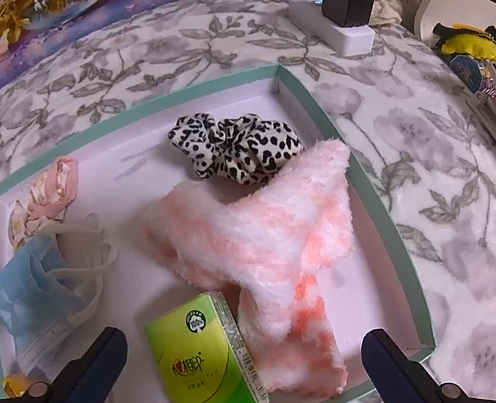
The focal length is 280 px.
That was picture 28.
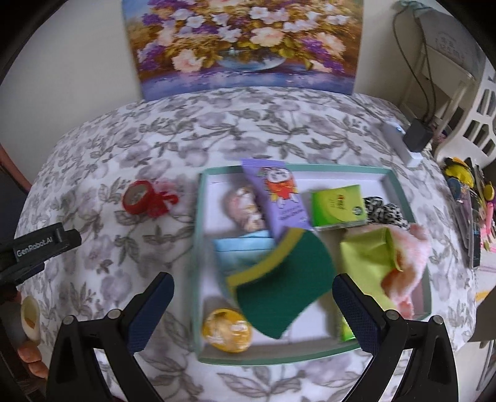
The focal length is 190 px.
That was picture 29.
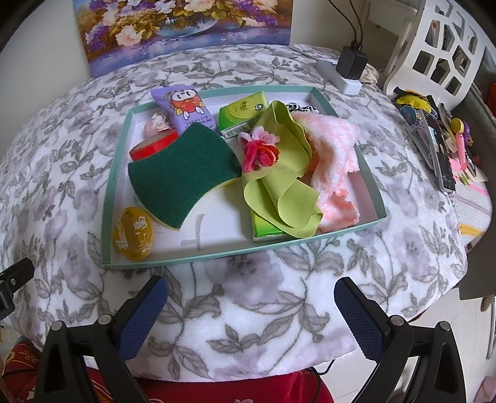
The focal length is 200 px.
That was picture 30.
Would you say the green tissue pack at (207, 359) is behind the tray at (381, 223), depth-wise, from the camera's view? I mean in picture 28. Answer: No.
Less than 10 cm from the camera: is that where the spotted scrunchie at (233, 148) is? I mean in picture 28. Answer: No.
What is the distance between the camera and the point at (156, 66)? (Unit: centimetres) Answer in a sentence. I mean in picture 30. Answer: Seen from the camera, the point at (156, 66) lies at a depth of 37.4 cm.
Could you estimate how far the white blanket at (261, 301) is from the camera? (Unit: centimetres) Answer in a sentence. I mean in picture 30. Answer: From where the picture was taken, the white blanket at (261, 301) is about 16.5 cm away.
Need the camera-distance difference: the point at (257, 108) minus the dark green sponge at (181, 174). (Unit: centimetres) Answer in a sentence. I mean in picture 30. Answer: From the camera, the point at (257, 108) is more distant than the dark green sponge at (181, 174) by 4.3 cm.
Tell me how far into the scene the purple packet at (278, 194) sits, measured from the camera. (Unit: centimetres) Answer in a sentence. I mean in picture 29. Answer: The purple packet at (278, 194) sits 19.9 cm from the camera.
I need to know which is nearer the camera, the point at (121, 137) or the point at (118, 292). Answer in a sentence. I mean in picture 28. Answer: Measured from the camera, the closer of the point at (121, 137) and the point at (118, 292) is the point at (118, 292).
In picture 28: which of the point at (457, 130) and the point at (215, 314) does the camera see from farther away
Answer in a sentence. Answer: Of the point at (457, 130) and the point at (215, 314), the more remote from the camera is the point at (457, 130).
